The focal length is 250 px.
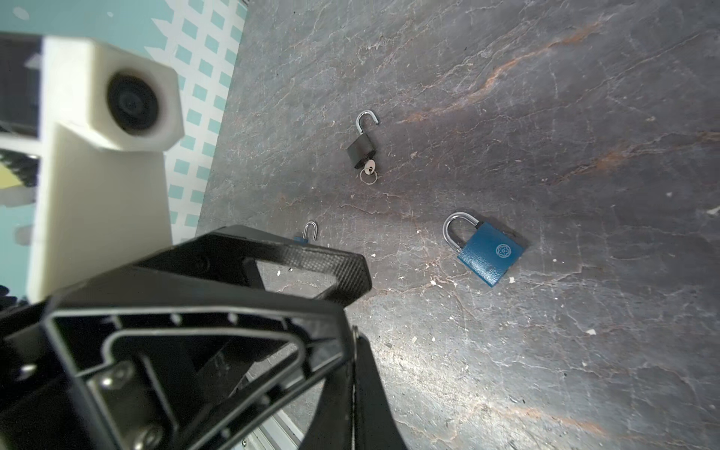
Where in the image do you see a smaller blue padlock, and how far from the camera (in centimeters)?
(309, 233), 35.5 centimeters

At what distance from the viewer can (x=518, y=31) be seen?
22.8 centimetres

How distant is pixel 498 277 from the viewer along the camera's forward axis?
0.645 feet

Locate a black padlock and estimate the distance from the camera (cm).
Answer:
(361, 147), 30.6 cm

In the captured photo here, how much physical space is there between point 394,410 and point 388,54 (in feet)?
1.226

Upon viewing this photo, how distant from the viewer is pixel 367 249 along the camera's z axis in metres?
0.292

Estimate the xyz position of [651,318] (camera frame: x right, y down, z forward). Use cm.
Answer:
(18.4, 6.0, 15.6)

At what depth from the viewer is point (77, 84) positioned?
79 mm

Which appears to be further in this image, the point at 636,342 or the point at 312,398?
the point at 312,398

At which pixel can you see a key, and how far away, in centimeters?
(369, 167), 30.3 centimeters

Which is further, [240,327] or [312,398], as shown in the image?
[312,398]

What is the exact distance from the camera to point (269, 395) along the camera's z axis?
8.1 centimetres

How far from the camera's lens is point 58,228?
8.1 centimetres

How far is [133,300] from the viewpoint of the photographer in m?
0.073

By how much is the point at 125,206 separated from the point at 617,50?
31.7 cm

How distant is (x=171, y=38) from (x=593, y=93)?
0.772 meters

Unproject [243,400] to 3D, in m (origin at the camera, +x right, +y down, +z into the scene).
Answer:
(-0.035, 0.055, 0.080)

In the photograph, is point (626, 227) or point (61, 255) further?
point (626, 227)

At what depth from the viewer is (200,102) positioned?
0.641 m

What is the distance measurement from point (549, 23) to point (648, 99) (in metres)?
0.097
